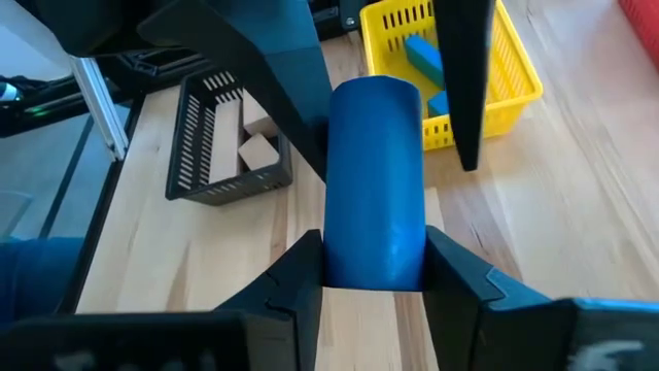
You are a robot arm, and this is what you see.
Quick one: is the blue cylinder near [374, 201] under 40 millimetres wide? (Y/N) Y
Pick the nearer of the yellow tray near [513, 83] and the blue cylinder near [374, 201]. the blue cylinder
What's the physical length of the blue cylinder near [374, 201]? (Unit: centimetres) about 6.1 centimetres
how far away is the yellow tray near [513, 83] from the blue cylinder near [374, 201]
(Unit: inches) about 8.9 inches
